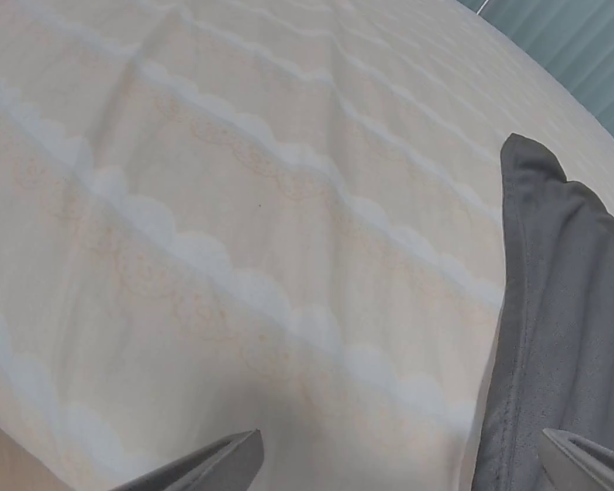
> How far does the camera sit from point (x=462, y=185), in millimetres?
About 205 mm from the camera.
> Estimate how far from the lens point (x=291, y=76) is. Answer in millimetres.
Around 210 mm.
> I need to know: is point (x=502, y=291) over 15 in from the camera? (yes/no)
No
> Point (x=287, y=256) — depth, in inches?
The camera is 5.3 in from point (x=287, y=256).
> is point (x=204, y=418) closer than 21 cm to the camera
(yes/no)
Yes
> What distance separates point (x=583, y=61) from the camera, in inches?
Roughly 36.7 in from the viewpoint.
